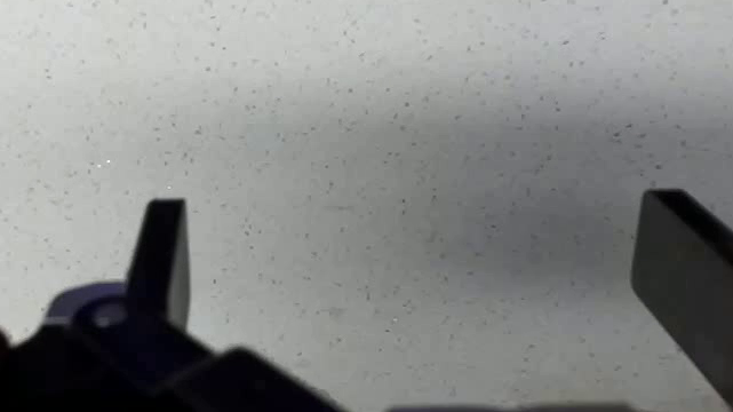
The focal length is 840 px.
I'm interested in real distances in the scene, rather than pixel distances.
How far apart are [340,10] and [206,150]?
0.115m

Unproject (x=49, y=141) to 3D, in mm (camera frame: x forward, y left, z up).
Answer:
(490, 192, 39)

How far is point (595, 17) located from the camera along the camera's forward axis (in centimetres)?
47.5

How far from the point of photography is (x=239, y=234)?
1.691 feet

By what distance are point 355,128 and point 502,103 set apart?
8.5 centimetres

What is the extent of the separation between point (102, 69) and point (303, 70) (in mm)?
119

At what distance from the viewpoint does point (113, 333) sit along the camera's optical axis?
110 millimetres

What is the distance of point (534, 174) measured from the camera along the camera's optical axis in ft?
1.660

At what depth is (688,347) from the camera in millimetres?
150

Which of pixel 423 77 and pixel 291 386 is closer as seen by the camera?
pixel 291 386

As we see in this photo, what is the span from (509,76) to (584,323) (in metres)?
0.162

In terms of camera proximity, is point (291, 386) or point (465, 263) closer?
point (291, 386)

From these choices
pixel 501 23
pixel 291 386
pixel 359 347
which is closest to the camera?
pixel 291 386

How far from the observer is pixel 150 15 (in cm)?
46.6

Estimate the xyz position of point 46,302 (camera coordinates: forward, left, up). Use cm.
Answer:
(52.9, 20.8, -6.3)

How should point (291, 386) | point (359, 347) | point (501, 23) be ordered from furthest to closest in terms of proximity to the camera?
point (359, 347) → point (501, 23) → point (291, 386)

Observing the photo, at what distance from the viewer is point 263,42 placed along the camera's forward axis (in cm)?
47.4

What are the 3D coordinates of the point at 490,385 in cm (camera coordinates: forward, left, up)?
(55.6, -7.6, -11.2)

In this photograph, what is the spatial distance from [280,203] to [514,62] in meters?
0.158

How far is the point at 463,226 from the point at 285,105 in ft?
0.423

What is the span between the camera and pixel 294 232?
0.516m

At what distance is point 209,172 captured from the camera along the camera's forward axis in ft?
1.640

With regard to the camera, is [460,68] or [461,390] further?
[461,390]
